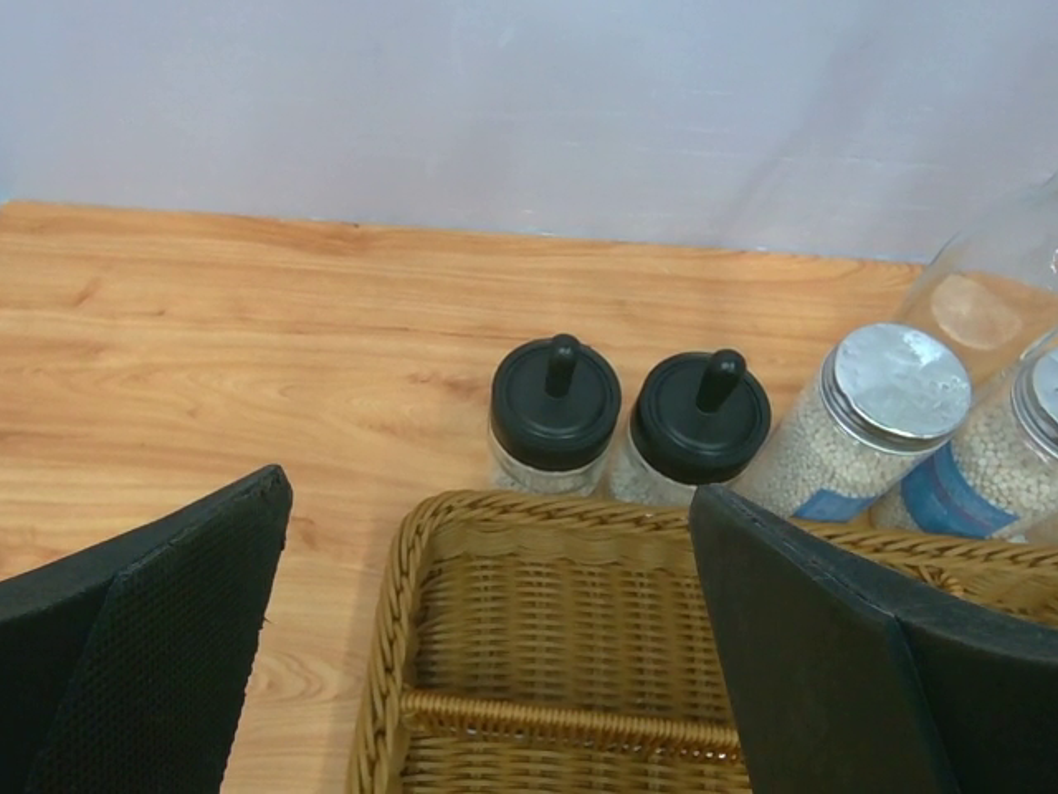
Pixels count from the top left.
The depth at the wicker basket is 15 inches.
The depth at the grey lid near 896,373 is 12 inches.
Measured across, the grey lid near 896,373 comes to 2 inches.
